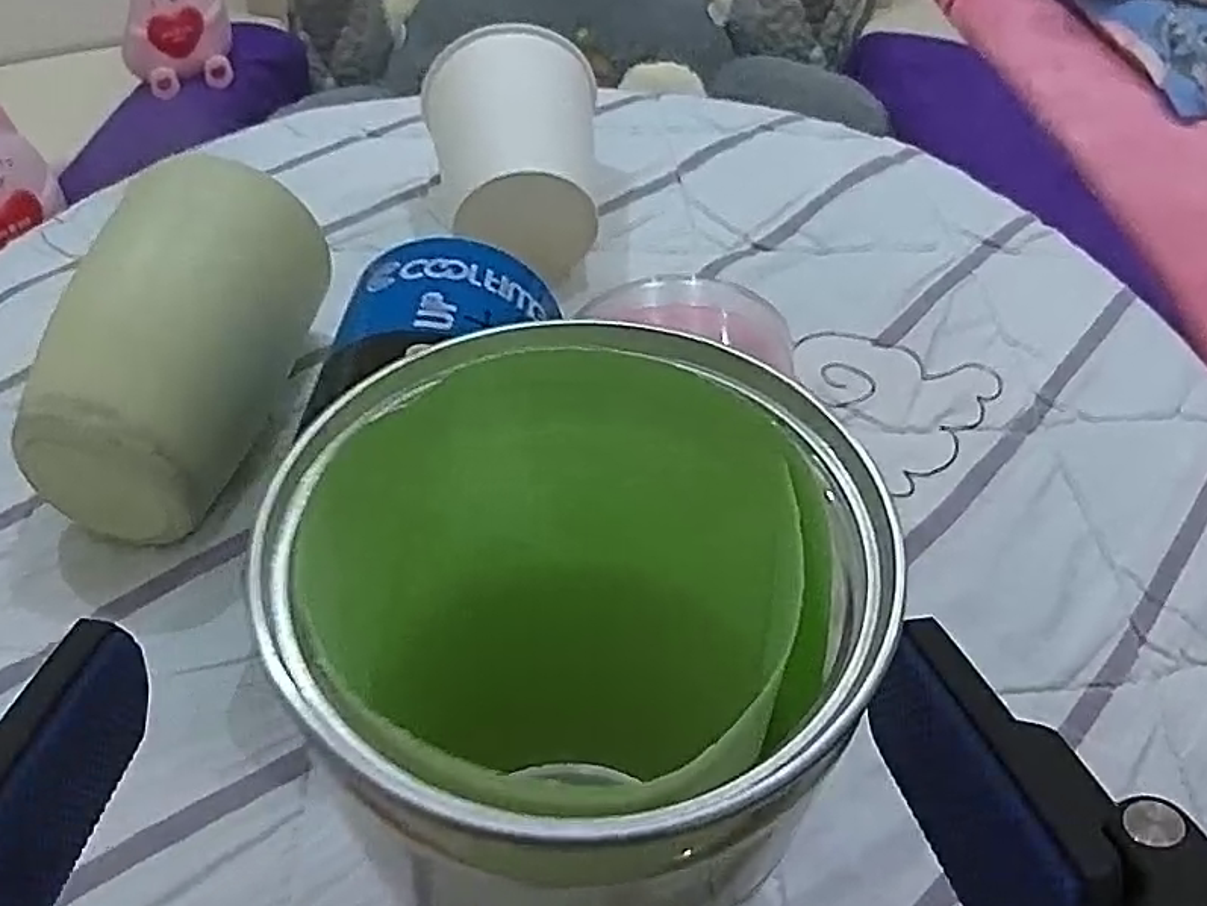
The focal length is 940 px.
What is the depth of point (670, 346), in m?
0.113
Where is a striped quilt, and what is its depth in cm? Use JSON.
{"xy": [1053, 584], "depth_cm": 21.9}
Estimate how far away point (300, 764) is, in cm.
20.3
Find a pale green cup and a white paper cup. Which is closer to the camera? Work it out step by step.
Pale green cup: pixel (167, 356), depth ~ 23.7 cm
White paper cup: pixel (515, 152), depth ~ 31.4 cm
Compare the depths: 23.7 < 31.4
Answer: pale green cup
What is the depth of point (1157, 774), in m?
0.171
